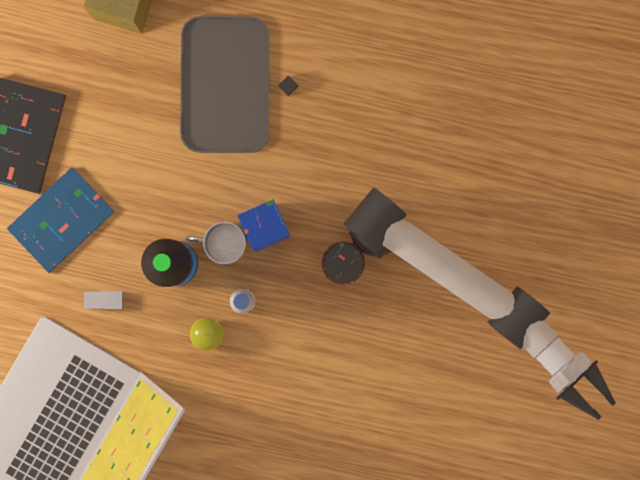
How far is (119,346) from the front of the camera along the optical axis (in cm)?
330.2

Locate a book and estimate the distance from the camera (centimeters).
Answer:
(60, 220), 329.2 centimeters

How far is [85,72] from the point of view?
3.31 metres

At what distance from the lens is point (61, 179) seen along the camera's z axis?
329.4cm

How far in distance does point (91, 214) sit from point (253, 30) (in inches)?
18.68

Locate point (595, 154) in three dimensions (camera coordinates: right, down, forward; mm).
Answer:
(535, -166, 3315)

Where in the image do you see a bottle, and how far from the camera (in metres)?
[169, 262], 2.995 metres

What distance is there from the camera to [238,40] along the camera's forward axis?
3.31 meters

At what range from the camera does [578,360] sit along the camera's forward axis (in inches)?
118.15

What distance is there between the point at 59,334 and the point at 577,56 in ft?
3.73

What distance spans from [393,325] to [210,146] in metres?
0.50

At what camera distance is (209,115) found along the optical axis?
330.9 centimetres

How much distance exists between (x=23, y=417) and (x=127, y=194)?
1.554ft

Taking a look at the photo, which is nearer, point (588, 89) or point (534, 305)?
point (534, 305)

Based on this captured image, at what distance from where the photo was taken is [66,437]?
3285mm

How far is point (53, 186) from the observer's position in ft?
10.80

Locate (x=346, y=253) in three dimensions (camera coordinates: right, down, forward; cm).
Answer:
(4.9, 2.5, 316.2)
